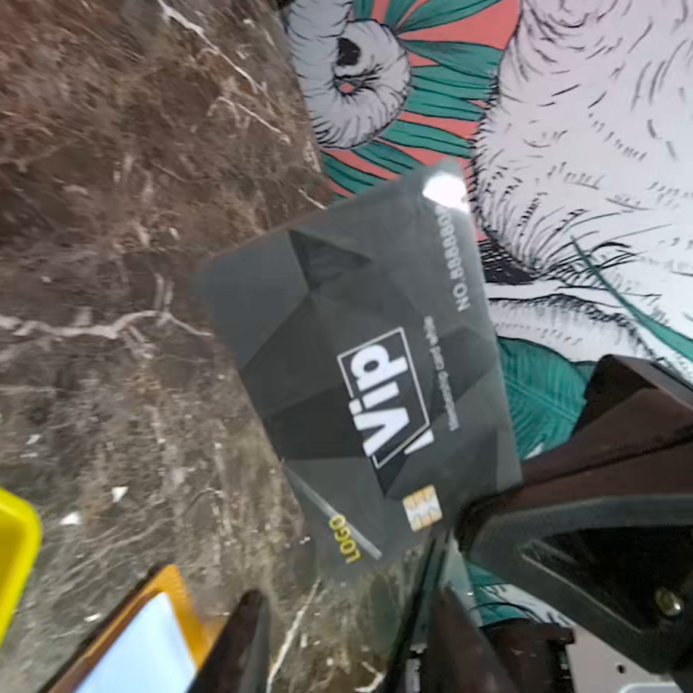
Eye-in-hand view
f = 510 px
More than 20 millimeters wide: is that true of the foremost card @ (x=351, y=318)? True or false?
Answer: True
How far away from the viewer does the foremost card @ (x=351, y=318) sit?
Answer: I'd say 4.1 inches.
